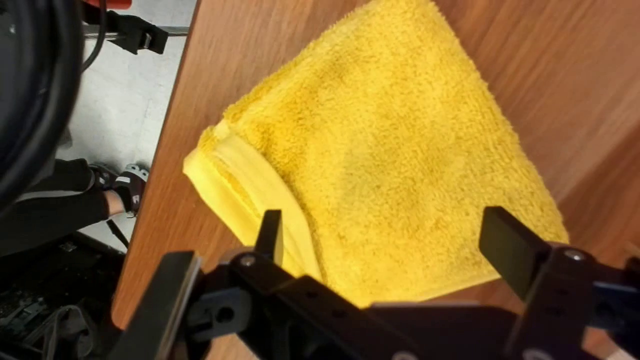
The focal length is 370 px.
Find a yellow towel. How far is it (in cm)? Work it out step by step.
Position in the image: (395, 144)
Edge pixels: (291, 60), (441, 295)
Span in pixels = sqrt((441 - 291)^2 + (295 - 60)^2) = 279 px
Real span ≈ 17.7 cm
Depth = focal length * real span / span in pixels = 370 * 17.7 / 279 = 23.5 cm
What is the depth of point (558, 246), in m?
0.13
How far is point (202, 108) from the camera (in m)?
0.24
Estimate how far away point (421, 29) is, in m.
0.19
